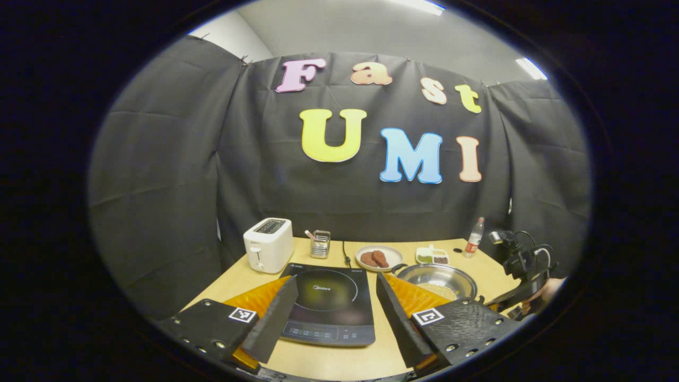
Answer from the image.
Prompt: I'd like the distance from the camera to point column 238, row 304. In centimetres, please. Return JSON.
Response: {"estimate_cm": 8.0}

Prompt: Which has more distance from the camera: point column 240, row 192 or point column 426, row 266? Return JSON.
Response: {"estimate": "point column 240, row 192"}

Prompt: Of point column 273, row 242 and point column 462, row 211, which is a longer way from the camera? Return JSON.
Response: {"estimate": "point column 462, row 211"}

Prompt: Distance of point column 261, row 218 from the lens in centimetres? Return JSON.
Response: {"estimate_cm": 94.4}

Prompt: Is point column 366, row 303 in excess of 74 centimetres from the lens? Return JSON.
Response: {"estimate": false}

Prompt: how far point column 426, row 266 from point column 273, row 242
In centimetres, please. Return JSON.
Response: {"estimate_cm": 58.3}

Prompt: From point column 366, row 303, how far is point column 240, row 192 in centimetres? Return JSON.
Response: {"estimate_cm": 93.8}

